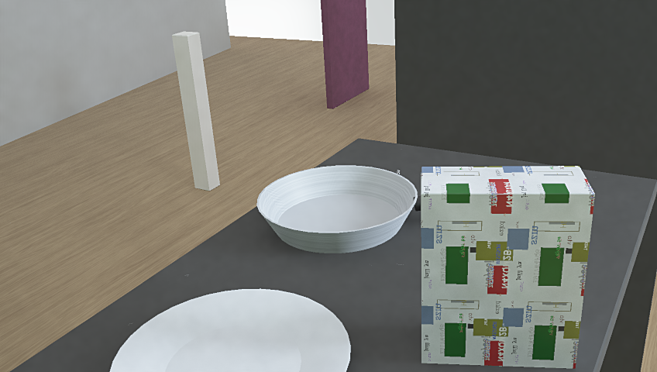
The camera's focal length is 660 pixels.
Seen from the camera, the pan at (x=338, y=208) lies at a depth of 104.5 centimeters.
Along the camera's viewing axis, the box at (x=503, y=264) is 63.6 centimeters out.
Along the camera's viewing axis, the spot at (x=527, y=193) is 60.4 centimeters out.
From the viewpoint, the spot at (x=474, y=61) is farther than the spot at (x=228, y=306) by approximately 58.7 centimeters.
